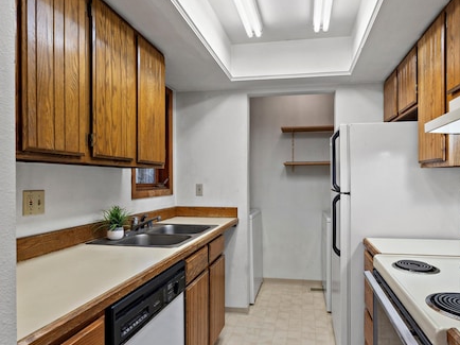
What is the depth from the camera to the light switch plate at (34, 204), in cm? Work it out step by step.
Opposite edges: (33, 189), (33, 215)
True span across the view ≈ 12.5 cm
Apparent span = 215 − 189 = 26 px
Focal length ≈ 310 px
Distance = focal length × true span ÷ apparent span = 310 × 12.5 ÷ 26 = 149.0 cm
